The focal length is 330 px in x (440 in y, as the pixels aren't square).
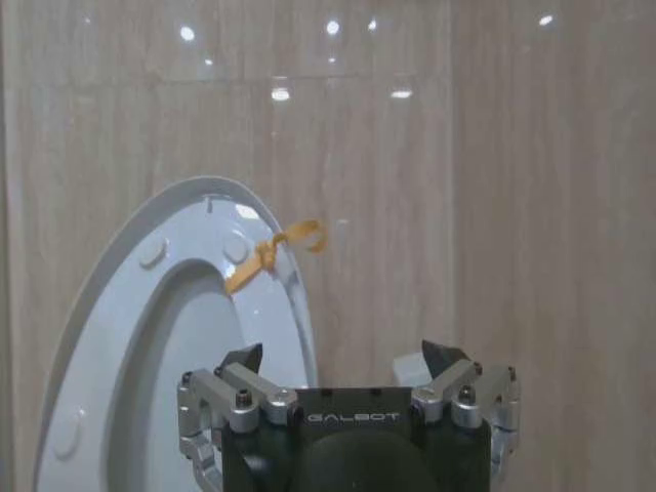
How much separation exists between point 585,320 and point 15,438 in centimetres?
98.7

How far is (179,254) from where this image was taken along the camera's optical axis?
0.48 m

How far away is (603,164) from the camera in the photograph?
304 millimetres

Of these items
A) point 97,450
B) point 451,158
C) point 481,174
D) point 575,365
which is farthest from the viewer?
point 451,158

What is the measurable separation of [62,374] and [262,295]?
301 millimetres

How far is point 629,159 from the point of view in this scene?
0.28m

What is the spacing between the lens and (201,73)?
2.391 ft

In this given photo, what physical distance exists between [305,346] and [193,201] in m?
0.27

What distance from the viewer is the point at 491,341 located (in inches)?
20.18

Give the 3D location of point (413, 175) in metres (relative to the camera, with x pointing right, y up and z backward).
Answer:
(0.176, 0.123, -0.703)

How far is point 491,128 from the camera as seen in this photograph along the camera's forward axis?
1.730 feet

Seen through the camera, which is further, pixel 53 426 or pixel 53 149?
pixel 53 149

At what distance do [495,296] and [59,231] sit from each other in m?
0.87

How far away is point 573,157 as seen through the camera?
13.52 inches

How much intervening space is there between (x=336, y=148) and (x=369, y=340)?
1.038ft

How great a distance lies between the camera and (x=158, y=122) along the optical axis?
28.60 inches

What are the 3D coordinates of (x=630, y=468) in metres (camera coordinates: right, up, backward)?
(0.247, -0.133, -0.271)

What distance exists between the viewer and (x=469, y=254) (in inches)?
23.66

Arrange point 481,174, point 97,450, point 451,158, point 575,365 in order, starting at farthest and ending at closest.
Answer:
point 451,158 → point 481,174 → point 97,450 → point 575,365

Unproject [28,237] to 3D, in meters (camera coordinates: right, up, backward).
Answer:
(-0.653, 0.026, -0.708)

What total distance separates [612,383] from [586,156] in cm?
16.3

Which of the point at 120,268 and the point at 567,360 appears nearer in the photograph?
the point at 567,360

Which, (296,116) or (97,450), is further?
(296,116)
